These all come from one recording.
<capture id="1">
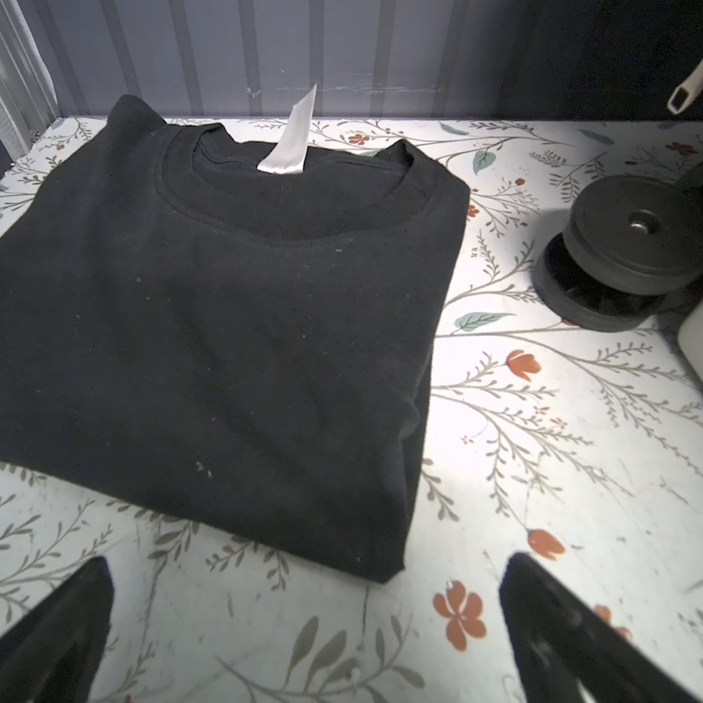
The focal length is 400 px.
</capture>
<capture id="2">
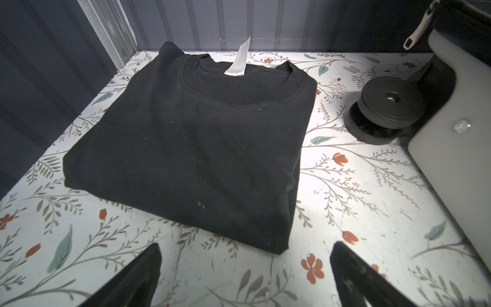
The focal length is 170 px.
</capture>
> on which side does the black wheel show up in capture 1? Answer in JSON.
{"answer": "right"}
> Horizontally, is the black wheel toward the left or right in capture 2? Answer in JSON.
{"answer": "right"}
